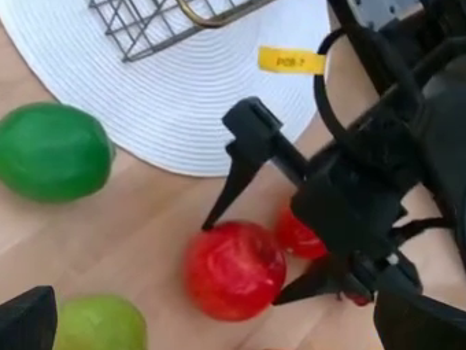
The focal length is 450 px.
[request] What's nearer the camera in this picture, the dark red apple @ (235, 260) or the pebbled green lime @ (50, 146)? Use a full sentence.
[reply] Of the dark red apple @ (235, 260) and the pebbled green lime @ (50, 146), the lower depth value goes to the pebbled green lime.
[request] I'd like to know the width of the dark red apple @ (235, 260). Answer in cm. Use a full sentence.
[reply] Measured across, the dark red apple @ (235, 260) comes to 7.8 centimeters.
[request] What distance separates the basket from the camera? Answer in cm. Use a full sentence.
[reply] From the viewpoint of this photo, the basket is 39.1 centimeters away.
